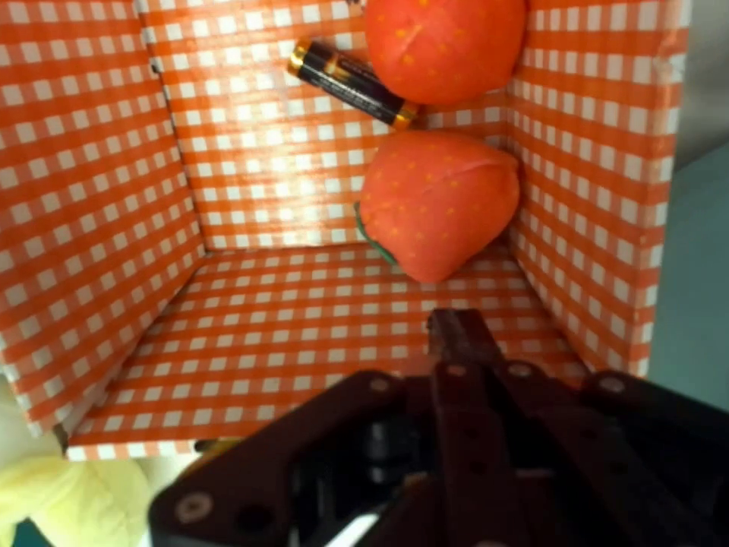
Q1. Need to know if the rectangular box at (44, 175) is further from the camera than the cylindrical black-and-gold battery at (349, 82). Reply YES or NO.
A1. NO

Q2. Need to know if the surface at (569, 45) is further from the camera than the red strawberry-shaped soft toy at (438, 200). Reply YES or NO.
A2. NO

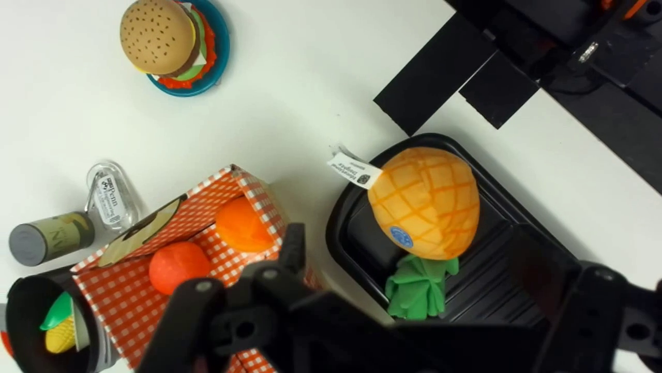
Q3. Need to know if the box at (127, 305) is further from the camera than the toy at (427, 207). Reply YES or NO.
A3. YES

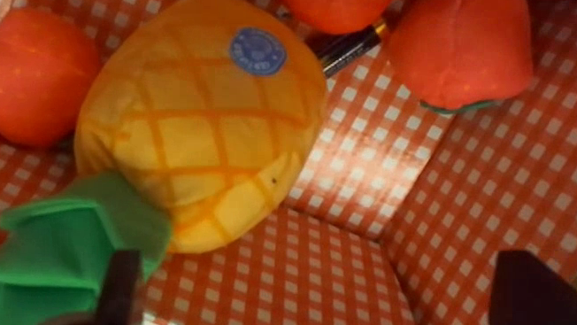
Q4. Need to know if the green leaves at (44, 266) is further from the camera than the surface at (310, 218). Reply YES or NO.
A4. NO

